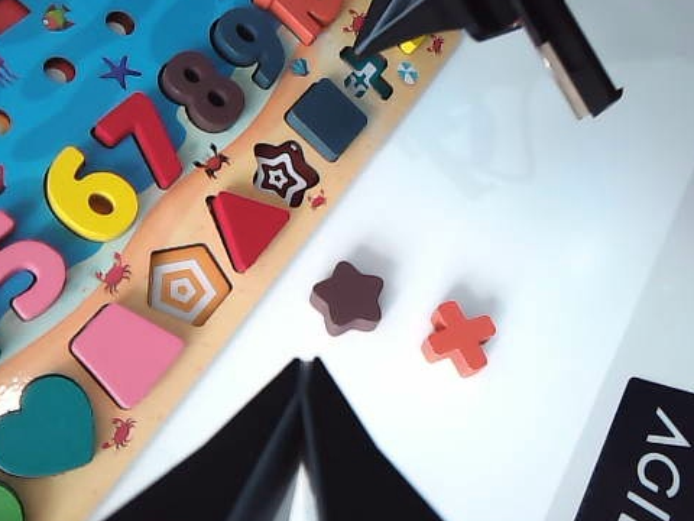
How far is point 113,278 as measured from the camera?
0.299 meters

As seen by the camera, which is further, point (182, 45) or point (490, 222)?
point (490, 222)

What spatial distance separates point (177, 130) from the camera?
0.336 m

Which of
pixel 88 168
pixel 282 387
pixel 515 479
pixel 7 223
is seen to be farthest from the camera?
pixel 515 479

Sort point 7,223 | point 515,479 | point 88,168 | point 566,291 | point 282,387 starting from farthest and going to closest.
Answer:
point 566,291 > point 515,479 > point 88,168 > point 7,223 > point 282,387

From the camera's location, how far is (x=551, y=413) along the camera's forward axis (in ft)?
1.183

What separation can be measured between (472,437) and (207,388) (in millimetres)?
139

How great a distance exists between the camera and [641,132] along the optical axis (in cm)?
47.9

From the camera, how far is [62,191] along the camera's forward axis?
292mm

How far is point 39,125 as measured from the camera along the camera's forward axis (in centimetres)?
30.5

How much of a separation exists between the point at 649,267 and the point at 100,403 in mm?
342

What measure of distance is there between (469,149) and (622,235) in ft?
0.381

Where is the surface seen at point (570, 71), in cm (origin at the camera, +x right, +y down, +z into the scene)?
(8.3, -7.0, 24.8)

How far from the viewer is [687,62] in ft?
1.733

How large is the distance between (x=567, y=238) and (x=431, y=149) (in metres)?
0.103

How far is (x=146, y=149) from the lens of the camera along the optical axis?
12.57 inches

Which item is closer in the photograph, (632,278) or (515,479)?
(515,479)

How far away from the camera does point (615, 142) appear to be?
1.528 feet

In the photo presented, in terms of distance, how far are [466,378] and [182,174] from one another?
0.183 meters

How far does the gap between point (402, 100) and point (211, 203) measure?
0.498 feet

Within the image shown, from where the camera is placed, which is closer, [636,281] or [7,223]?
[7,223]

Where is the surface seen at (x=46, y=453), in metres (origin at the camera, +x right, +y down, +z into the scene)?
(-0.119, 0.077, 0.259)

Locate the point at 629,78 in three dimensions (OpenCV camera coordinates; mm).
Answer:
(212, -136, 502)
